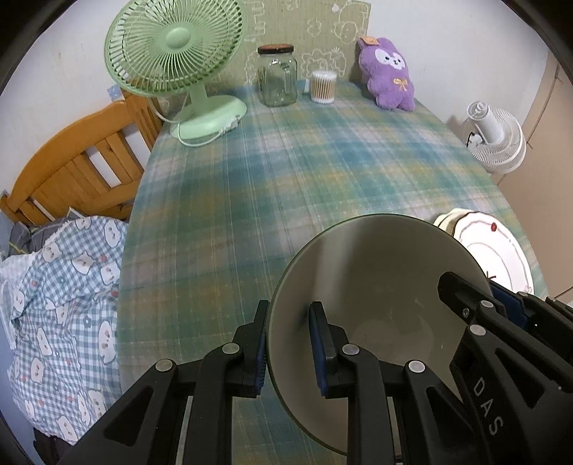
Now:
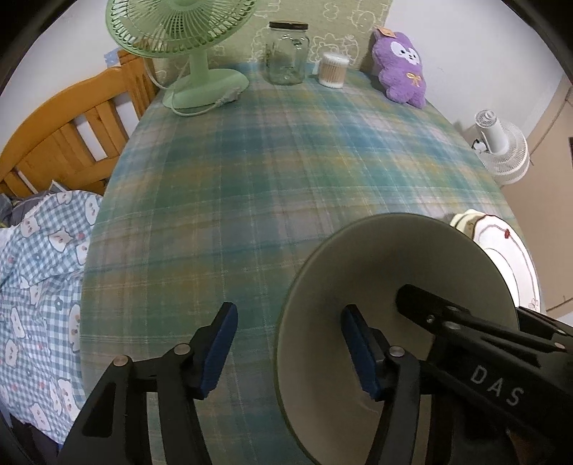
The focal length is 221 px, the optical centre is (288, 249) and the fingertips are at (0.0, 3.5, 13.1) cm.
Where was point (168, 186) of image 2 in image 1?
[186, 214]
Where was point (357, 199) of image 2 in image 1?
[348, 211]
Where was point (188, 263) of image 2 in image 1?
[210, 278]
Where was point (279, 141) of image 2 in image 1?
[278, 165]
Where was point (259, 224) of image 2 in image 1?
[266, 241]
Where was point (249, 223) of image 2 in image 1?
[257, 241]
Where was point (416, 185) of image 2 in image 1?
[404, 191]
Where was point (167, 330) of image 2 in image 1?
[196, 332]
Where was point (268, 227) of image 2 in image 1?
[273, 243]
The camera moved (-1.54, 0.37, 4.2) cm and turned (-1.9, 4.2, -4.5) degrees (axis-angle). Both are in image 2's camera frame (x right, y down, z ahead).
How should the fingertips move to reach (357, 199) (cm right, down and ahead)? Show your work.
Same point in image 1: (348, 211)
Lens distortion: small
Corrected for the turn = (348, 211) rotated by (1.9, -4.2, 4.5) degrees = (334, 208)
Disparity in x = 334 - 357 = -23 px
Pixels from centre = 334 - 288 = 46 px
Depth = (focal length * move right - pixels from centre * move ahead) / disparity = (221 * (-1.54) - 46 * 4.2) / (-23) = (-340.34 - 193.2) / (-23) = -533.54 / (-23) = 23.2 cm
Right of the camera ~ 7.6 cm
Down from the camera ~ -5.6 cm
Offset = (right, down, depth) - fingertips = (7.6, -5.6, 23.2) - (0.0, 3.5, 13.1) = (7.6, -9.1, 10.1) cm
Between the fingers? no
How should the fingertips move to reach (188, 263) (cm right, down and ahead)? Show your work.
Same point in image 1: (210, 278)
Lens distortion: small
Corrected for the turn = (210, 278) rotated by (1.9, -4.2, 4.5) degrees = (190, 264)
Disparity in x = 190 - 188 = 2 px, too small to triangulate
Depth by eye ~ 17.8 cm
Right of the camera ~ -8.7 cm
Down from the camera ~ 1.2 cm
Offset = (right, down, depth) - fingertips = (-8.7, 1.2, 17.8) - (0.0, 3.5, 13.1) = (-8.7, -2.3, 4.7) cm
Between the fingers? no
